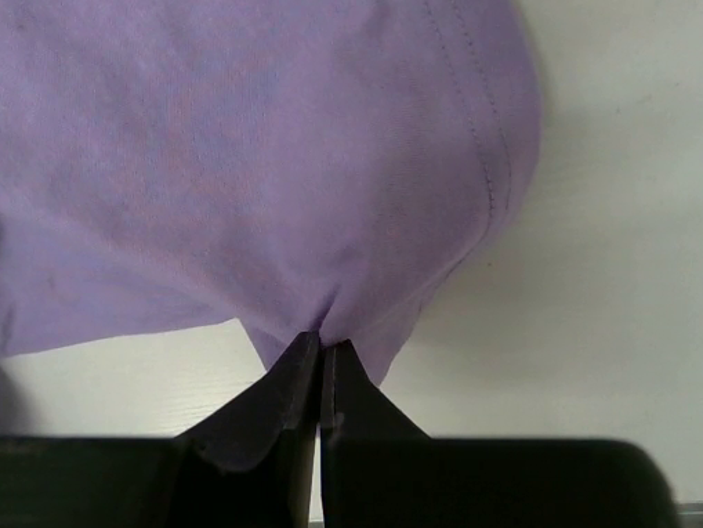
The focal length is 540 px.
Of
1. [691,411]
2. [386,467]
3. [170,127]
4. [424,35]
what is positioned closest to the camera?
[386,467]

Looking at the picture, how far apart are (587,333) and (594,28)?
104mm

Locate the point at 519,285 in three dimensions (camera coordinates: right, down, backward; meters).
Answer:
(0.058, 0.008, -0.187)

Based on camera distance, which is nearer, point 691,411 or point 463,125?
point 463,125

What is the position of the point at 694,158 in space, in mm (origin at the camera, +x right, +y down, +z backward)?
(98, -30, -155)

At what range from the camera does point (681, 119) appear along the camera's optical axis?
15.0 cm

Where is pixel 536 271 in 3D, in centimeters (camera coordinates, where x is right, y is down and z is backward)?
(6.3, 0.3, -18.4)

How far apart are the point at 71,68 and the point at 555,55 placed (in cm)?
13.7

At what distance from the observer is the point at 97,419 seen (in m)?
0.26

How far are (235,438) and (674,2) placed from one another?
0.469 feet

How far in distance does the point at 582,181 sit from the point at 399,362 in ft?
0.32

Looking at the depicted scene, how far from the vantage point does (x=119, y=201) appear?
0.567ft

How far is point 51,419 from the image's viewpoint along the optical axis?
0.883 feet

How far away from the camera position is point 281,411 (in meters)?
0.09

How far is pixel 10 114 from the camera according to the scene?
17.4cm

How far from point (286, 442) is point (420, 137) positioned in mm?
87

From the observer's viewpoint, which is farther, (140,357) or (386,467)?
(140,357)

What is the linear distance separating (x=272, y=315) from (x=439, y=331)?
2.71 inches

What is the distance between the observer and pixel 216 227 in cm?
16.5

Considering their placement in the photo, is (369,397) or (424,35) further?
(424,35)

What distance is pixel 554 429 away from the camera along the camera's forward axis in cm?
22.6

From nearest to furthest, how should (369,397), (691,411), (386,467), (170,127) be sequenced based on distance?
(386,467) < (369,397) < (170,127) < (691,411)

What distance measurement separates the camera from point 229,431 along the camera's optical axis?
8.0 cm
